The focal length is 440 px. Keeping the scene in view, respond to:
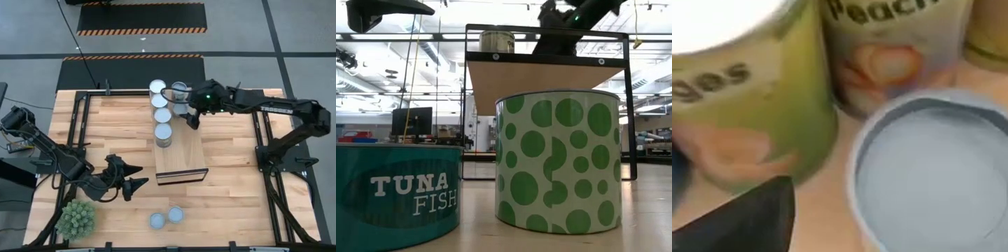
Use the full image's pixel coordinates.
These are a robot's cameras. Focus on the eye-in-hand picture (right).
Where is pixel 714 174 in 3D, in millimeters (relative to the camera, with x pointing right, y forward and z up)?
(-48, 181, -19)

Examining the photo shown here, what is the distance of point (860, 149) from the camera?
0.14 metres

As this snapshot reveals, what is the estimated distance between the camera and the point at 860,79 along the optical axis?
0.18m

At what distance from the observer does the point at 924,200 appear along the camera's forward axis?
5.15 inches

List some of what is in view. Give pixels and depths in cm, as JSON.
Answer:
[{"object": "short blue-grey-topped metal can", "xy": [947, 189], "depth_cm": 13.2}]

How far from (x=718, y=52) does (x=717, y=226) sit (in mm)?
52

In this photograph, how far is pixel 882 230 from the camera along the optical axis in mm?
128

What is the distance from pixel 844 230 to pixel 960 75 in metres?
0.10

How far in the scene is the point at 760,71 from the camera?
127 mm

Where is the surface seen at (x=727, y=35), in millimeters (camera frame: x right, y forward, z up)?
(-28, 116, 23)

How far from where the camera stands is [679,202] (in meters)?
0.20

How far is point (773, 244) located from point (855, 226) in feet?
0.32

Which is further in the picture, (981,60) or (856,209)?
(981,60)

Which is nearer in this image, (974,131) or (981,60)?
(974,131)

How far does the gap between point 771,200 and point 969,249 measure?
0.203 ft

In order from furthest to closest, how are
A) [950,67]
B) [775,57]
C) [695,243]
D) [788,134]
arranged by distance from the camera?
1. [950,67]
2. [788,134]
3. [775,57]
4. [695,243]

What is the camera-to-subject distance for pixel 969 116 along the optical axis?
145 mm

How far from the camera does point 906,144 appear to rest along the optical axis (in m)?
0.14
